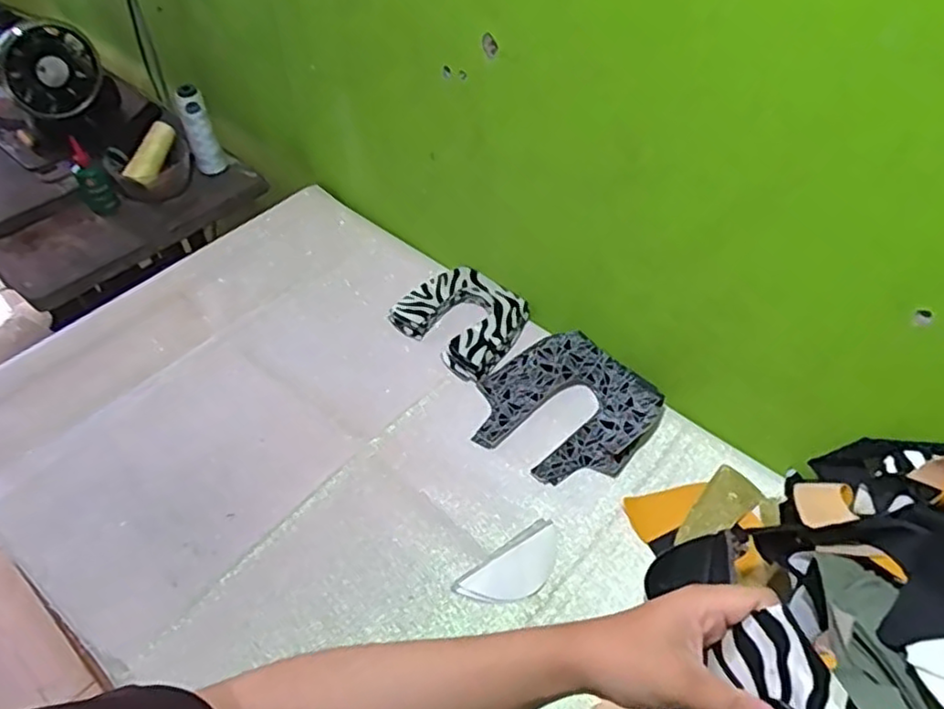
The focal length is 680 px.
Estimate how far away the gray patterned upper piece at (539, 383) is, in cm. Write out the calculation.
Edges: (485, 377), (618, 474)
Actual size ~ 19.0 cm
Apparent size = sqrt((618 - 485)**2 + (474 - 377)**2) = 165 px
Depth = focal length * actual size / apparent size = 680 * 19.0 / 165 = 78.3 cm
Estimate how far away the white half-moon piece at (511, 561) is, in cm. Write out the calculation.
Edges: (456, 592), (551, 521)
Actual size ~ 11.8 cm
Apparent size = sqrt((551 - 456)**2 + (592 - 521)**2) = 119 px
Depth = focal length * actual size / apparent size = 680 * 11.8 / 119 = 67.4 cm
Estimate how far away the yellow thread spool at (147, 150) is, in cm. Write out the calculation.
Edges: (171, 125), (135, 182)
Actual size ~ 10.4 cm
Apparent size = sqrt((171 - 135)**2 + (182 - 125)**2) = 67 px
Depth = focal length * actual size / apparent size = 680 * 10.4 / 67 = 105.6 cm
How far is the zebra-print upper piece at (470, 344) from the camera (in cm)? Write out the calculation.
Edges: (420, 283), (509, 352)
Actual size ~ 14.4 cm
Apparent size = sqrt((509 - 420)**2 + (352 - 283)**2) = 113 px
Depth = focal length * actual size / apparent size = 680 * 14.4 / 113 = 86.7 cm
